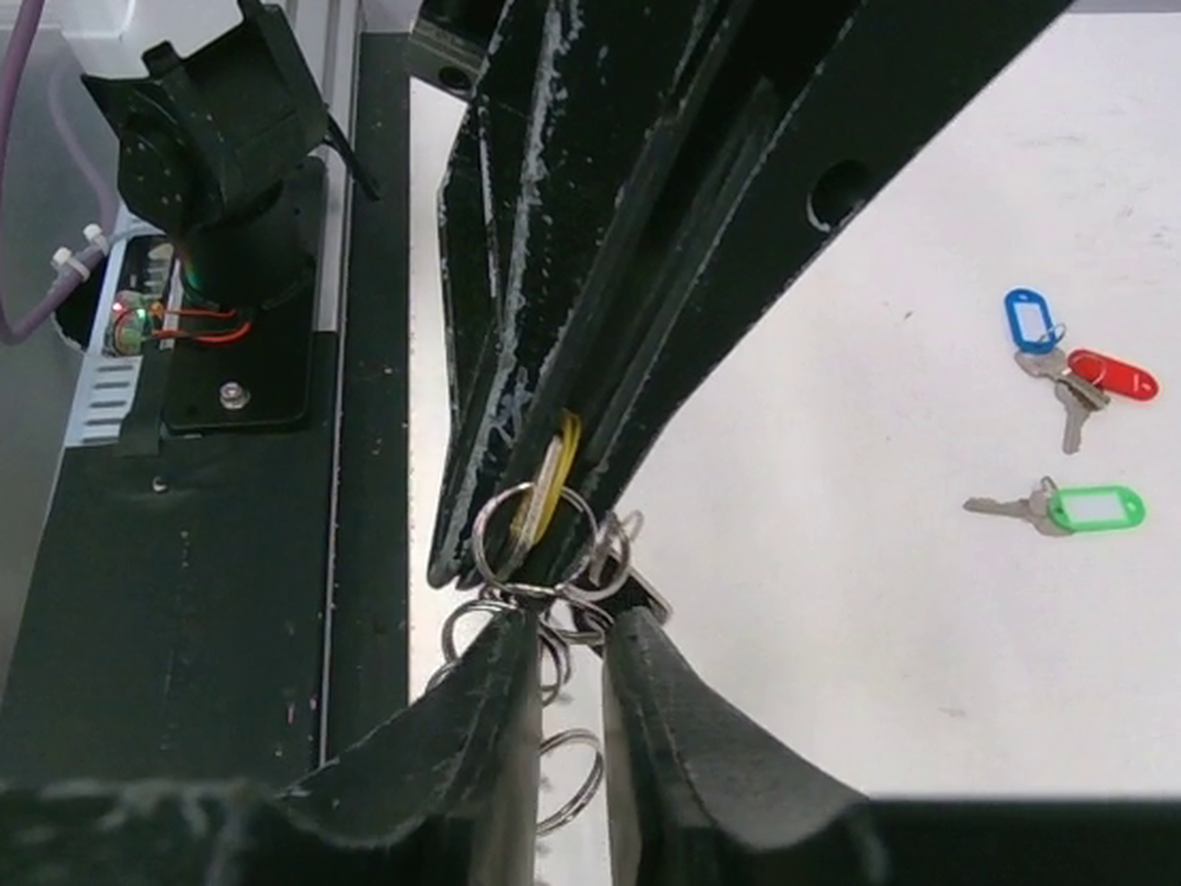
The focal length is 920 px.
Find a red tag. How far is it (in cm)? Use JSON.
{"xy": [1096, 368], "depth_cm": 47.8}
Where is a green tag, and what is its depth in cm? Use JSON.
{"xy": [1085, 507], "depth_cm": 44.0}
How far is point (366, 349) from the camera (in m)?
0.482
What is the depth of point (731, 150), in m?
0.126
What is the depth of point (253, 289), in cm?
46.4
